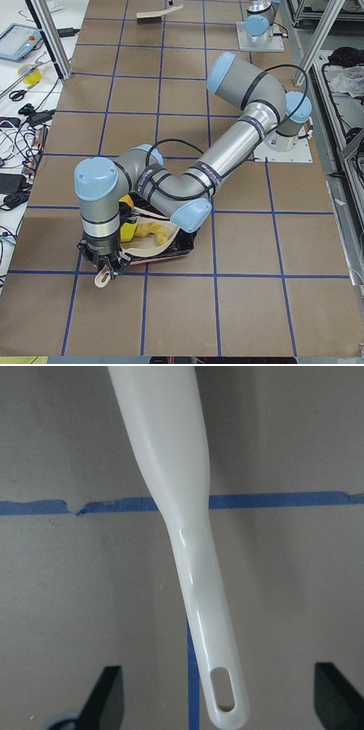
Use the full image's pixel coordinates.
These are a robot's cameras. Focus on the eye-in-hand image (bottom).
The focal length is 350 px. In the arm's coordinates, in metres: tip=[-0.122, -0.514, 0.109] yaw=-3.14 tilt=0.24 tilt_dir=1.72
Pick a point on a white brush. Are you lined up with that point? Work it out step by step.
White brush: pixel (196, 579)
Going straight down, the gripper lands at: (211, 637)
Gap right in the image ≈ -0.007 m
Gap up in the image ≈ 0.031 m
Image right, in the arm's axes = (cos(yaw), sin(yaw)) = (cos(-3.14), sin(-3.14)) = (-1.000, -0.002)
Image up, in the arm's axes = (-sin(yaw), cos(yaw)) = (0.002, -1.000)
Move = gap right · image right + gap up · image up = -0.007 · (-1.000, -0.002) + 0.031 · (0.002, -1.000) = (0.007, -0.031) m
New position = tip + move = (-0.122, -0.514) + (0.007, -0.031) = (-0.115, -0.545) m
Length of the move = √(0.007² + (-0.031)²) = 0.032 m
Lined up (within 0.02 m)? 0.032 ≥ 0.02, so no
